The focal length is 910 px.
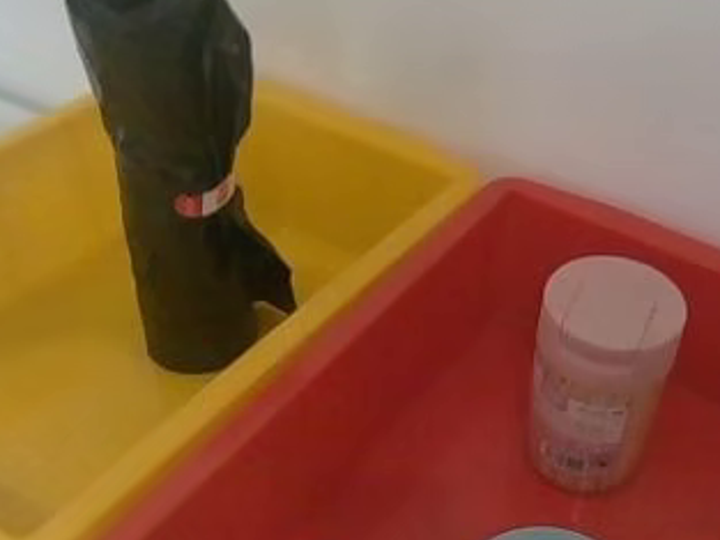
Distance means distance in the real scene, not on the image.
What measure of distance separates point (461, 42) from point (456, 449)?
173mm

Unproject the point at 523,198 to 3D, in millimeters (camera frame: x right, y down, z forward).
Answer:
(69, -30, 381)

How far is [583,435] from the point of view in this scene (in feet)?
1.033

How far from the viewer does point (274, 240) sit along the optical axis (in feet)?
1.524

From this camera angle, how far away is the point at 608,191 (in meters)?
0.391

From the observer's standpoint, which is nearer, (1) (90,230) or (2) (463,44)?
(2) (463,44)

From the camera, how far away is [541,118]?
39.2 centimetres

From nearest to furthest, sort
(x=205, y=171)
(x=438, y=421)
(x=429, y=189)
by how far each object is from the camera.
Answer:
(x=205, y=171), (x=438, y=421), (x=429, y=189)

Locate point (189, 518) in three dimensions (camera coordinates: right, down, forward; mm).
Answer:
(-49, 72, 264)

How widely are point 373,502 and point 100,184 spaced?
209 mm

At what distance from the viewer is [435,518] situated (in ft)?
1.091

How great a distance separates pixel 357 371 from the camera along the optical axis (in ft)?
1.052

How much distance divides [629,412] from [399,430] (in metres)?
0.099

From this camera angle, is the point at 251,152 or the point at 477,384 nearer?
the point at 477,384

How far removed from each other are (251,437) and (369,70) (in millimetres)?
213

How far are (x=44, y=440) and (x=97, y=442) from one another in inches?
0.80

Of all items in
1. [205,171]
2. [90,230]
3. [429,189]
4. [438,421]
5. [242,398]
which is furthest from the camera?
[90,230]

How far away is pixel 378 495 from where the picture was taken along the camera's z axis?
0.341m

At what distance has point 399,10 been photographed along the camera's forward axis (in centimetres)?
40.5

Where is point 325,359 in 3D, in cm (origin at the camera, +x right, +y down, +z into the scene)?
(-1.1, 3.0, 30.3)

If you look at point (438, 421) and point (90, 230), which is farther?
point (90, 230)

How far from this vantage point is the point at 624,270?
0.316 m

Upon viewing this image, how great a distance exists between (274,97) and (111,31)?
0.505 feet
